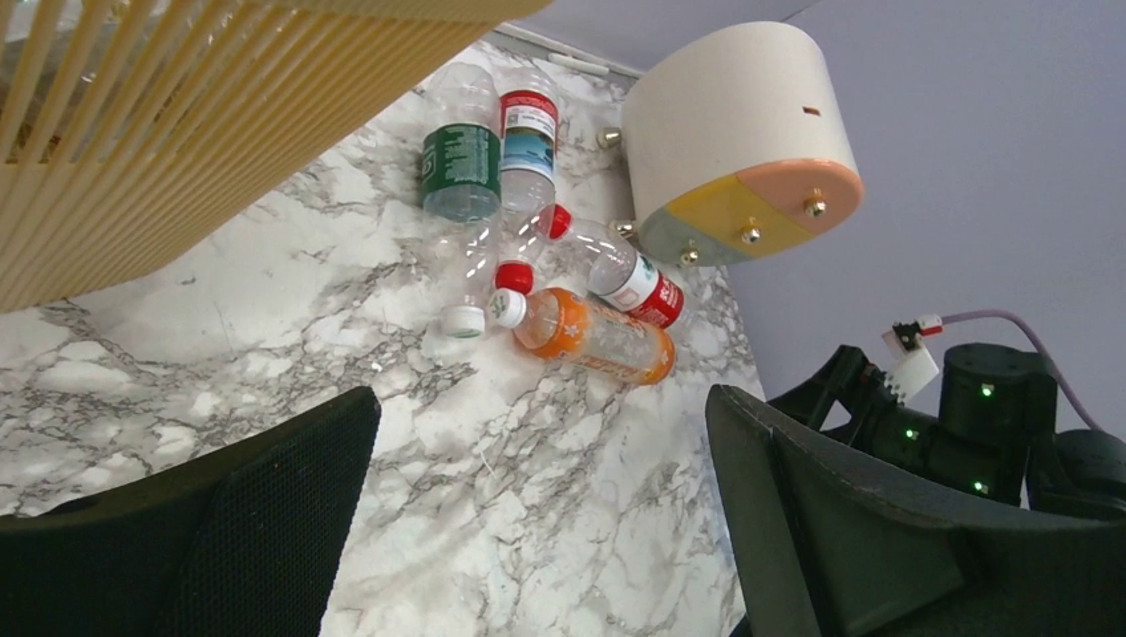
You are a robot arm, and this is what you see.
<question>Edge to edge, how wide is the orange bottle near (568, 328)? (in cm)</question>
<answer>5.5</answer>
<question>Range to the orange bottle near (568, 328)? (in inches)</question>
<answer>19.2</answer>
